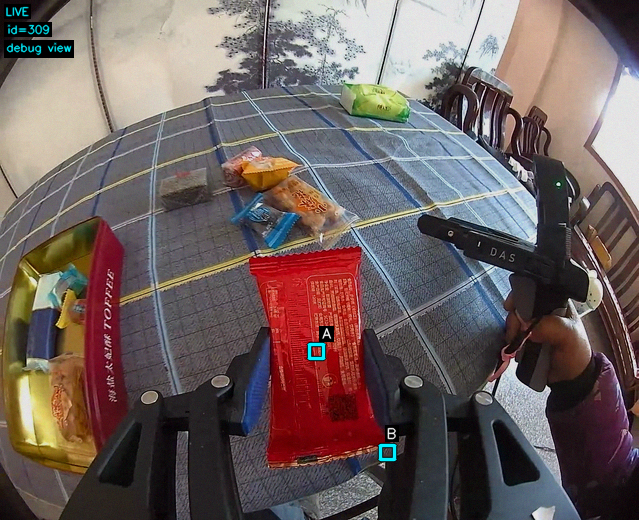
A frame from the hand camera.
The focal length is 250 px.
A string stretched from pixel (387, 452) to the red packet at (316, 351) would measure five inches.
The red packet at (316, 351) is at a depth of four inches.
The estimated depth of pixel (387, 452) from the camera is six inches.
